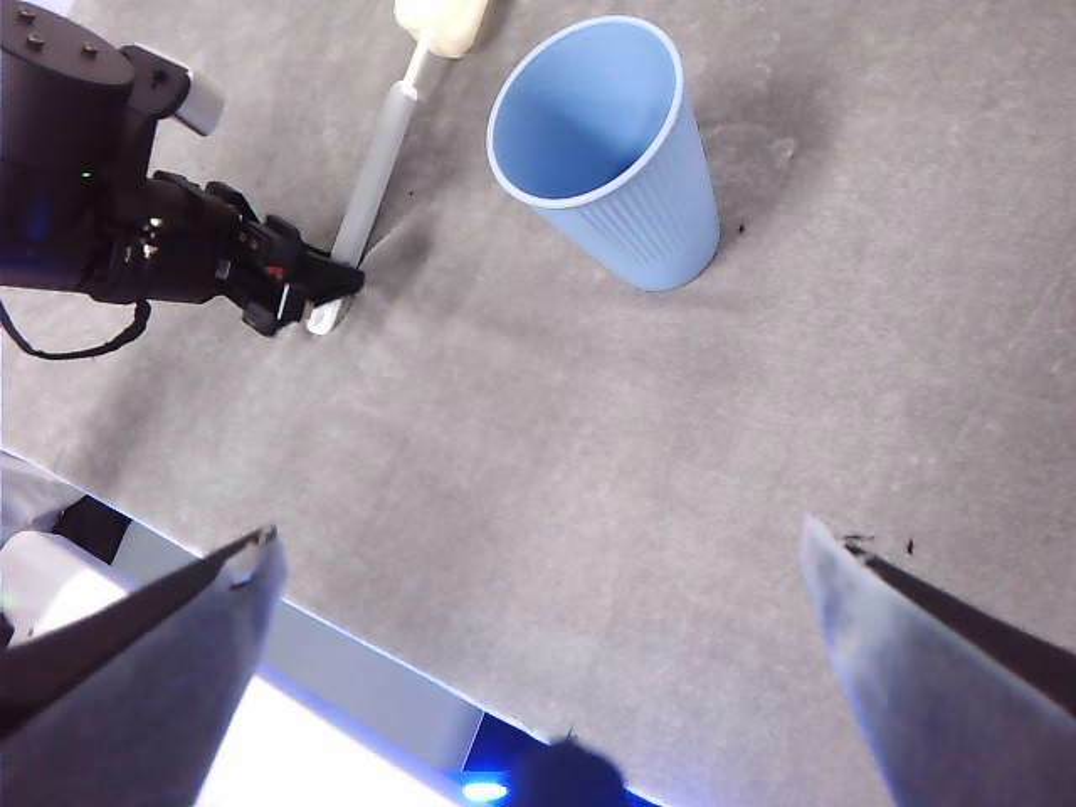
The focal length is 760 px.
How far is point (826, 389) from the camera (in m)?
0.327
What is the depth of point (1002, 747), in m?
0.055
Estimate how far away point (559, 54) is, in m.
0.315
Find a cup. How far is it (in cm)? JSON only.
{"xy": [592, 135], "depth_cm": 35.2}
